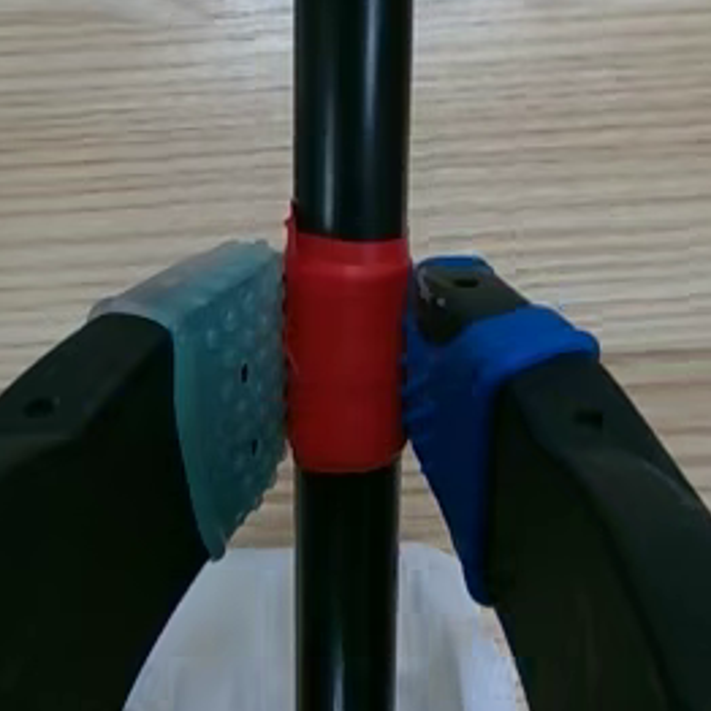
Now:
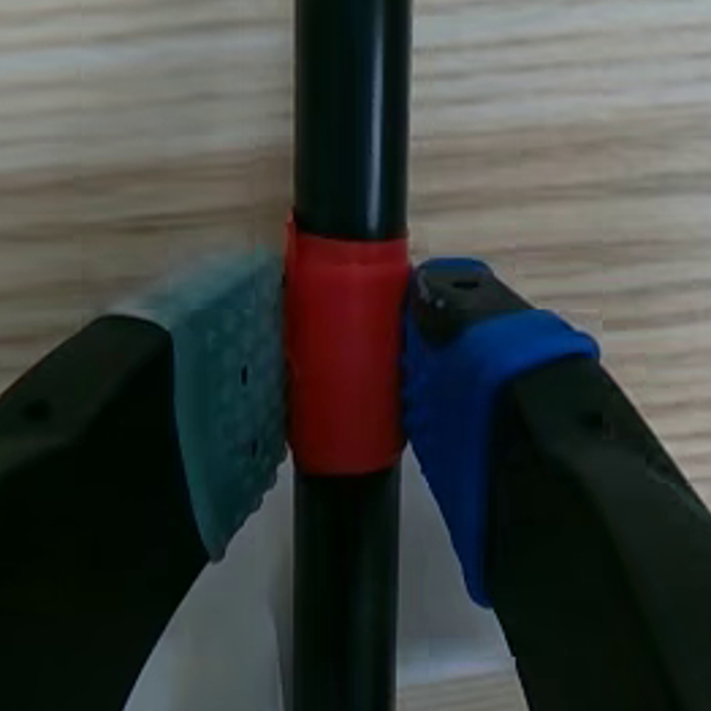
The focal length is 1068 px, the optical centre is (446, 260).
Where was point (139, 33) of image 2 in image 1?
hidden
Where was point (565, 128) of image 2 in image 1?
hidden
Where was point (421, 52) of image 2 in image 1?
hidden
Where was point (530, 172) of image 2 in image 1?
hidden
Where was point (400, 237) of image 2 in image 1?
on the gripper
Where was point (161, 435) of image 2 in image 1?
on the gripper
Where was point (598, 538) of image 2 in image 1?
on the gripper
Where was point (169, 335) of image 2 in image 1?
on the gripper
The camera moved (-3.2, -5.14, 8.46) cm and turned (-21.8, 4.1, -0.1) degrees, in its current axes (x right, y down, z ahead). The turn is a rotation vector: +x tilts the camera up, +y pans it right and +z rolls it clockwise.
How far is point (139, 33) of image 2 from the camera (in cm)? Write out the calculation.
In image 1: hidden, so can't triangulate
Estimated depth ~ 12.9 cm
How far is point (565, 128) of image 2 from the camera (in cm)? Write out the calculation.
In image 1: hidden, so can't triangulate
Estimated depth ~ 14.2 cm
